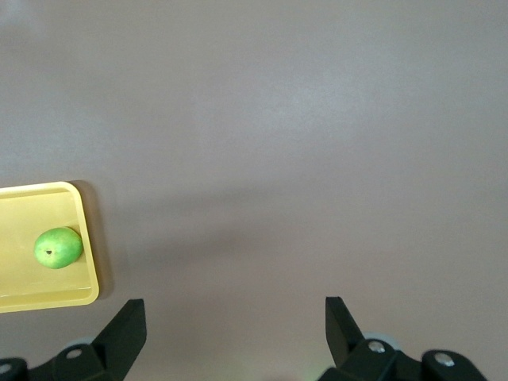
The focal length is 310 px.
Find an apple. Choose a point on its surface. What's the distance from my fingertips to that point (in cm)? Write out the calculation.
Where the fingertips would meet: pixel (235, 303), depth ≈ 16.4 cm
Apple: pixel (58, 247), depth ≈ 59.1 cm
Ahead = object depth - fingertip depth = 59.1 - 16.4 = 42.7 cm
Right of the fingertips ≈ -37.3 cm
Down from the fingertips ≈ 4.8 cm
Straight-line distance = sqrt(ahead^2 + right^2 + down^2) = sqrt(42.7^2 + (-37.3)^2 + 4.8^2) = 56.9 cm
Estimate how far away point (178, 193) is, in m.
0.627
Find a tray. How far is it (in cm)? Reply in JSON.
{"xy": [47, 297], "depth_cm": 66.1}
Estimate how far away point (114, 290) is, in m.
0.668
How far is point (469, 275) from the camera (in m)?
0.626
